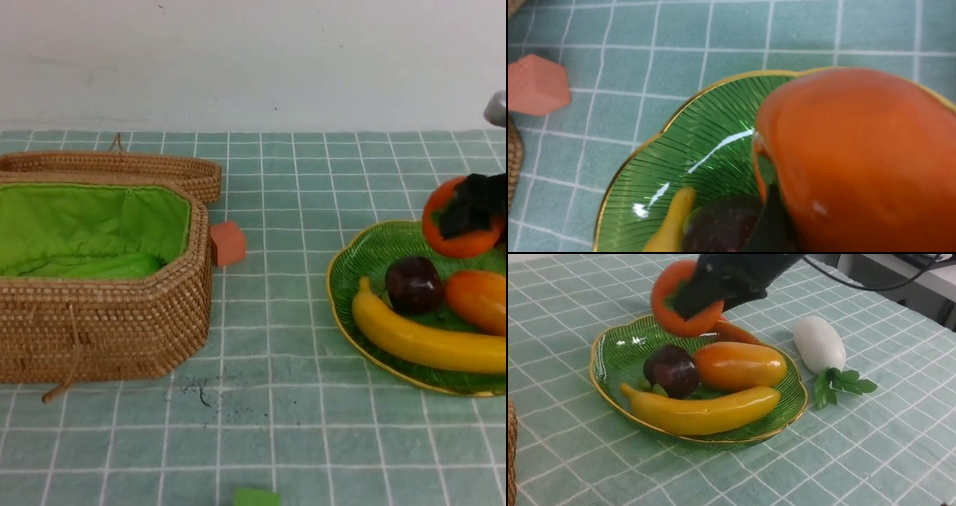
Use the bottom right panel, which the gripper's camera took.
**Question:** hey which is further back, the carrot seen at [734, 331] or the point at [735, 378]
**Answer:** the carrot seen at [734, 331]

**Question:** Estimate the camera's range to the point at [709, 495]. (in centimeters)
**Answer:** about 57 centimeters

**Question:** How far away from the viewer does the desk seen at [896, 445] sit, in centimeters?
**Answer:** about 73 centimeters

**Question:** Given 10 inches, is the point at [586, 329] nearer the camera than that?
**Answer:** nope

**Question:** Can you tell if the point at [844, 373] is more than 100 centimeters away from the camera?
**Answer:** nope

